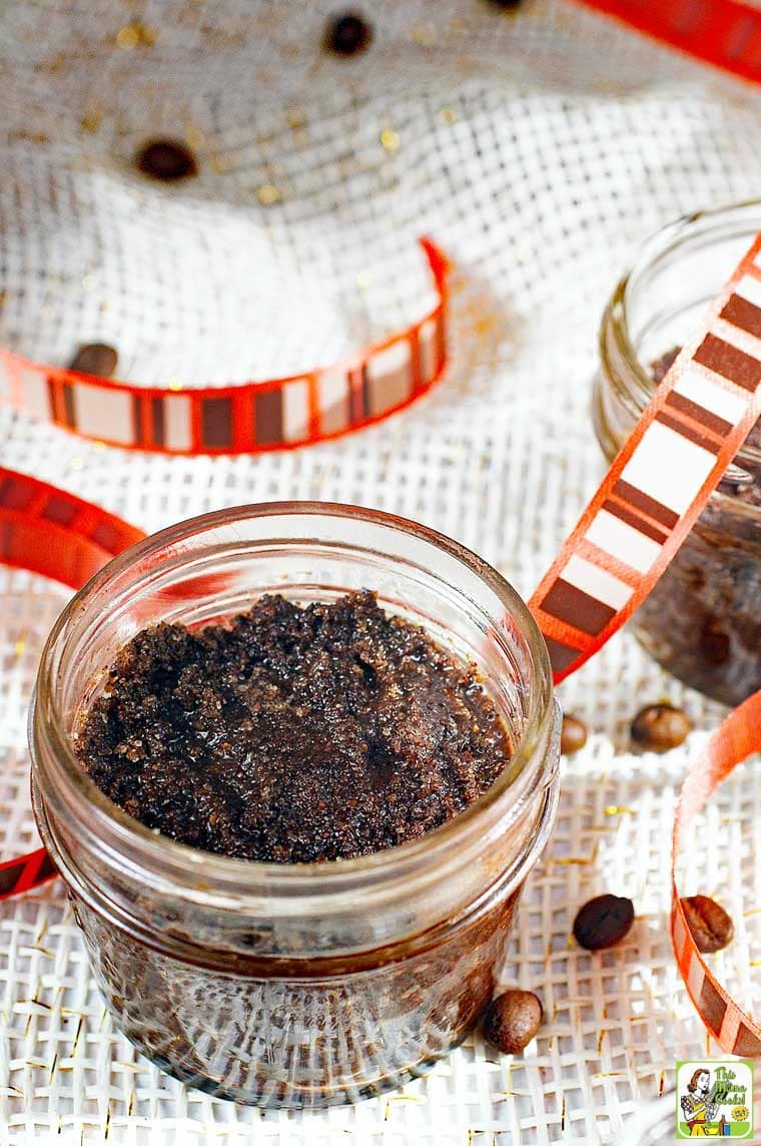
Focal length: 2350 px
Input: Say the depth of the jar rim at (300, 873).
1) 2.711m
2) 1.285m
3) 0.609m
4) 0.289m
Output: 4
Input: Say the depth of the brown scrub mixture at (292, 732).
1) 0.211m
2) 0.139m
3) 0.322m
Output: 3
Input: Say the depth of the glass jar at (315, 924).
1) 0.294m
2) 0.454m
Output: 1
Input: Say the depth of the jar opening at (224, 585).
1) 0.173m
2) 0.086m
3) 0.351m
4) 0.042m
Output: 3
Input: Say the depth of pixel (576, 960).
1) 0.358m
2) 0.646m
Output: 1
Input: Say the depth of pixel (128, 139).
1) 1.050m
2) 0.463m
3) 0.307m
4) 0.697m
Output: 2
